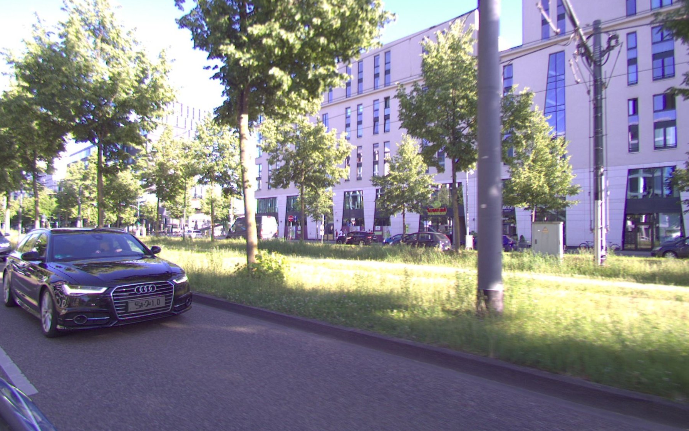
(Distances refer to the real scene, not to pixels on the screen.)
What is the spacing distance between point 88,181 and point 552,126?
51933mm

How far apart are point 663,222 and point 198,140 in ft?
126

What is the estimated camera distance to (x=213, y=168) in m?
29.1

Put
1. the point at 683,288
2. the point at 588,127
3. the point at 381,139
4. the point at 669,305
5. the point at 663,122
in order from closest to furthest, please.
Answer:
the point at 669,305 → the point at 683,288 → the point at 663,122 → the point at 588,127 → the point at 381,139

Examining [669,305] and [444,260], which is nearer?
[669,305]

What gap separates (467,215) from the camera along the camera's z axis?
42502mm

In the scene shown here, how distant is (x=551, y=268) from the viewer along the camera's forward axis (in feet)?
40.8

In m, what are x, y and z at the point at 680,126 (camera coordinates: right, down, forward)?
(26.89, -6.93, 31.69)

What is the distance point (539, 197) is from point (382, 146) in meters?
27.5

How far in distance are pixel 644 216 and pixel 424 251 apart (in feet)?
93.7

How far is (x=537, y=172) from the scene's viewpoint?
25126 mm

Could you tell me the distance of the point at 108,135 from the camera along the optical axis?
1448 centimetres

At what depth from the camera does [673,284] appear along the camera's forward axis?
961 cm

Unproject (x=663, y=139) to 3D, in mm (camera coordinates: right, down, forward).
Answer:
(26210, -6069, 32507)

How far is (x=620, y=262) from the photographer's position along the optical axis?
39.5ft

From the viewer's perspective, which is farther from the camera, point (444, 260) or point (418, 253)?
point (418, 253)

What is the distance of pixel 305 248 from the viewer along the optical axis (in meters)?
20.0

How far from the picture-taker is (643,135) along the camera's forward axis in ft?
109

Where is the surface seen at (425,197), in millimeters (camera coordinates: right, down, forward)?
(6462, -1402, 30866)

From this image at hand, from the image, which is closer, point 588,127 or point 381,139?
point 588,127

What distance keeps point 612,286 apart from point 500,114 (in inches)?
241

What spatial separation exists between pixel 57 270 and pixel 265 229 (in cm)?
2948

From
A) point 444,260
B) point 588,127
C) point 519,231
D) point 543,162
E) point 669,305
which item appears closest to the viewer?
point 669,305
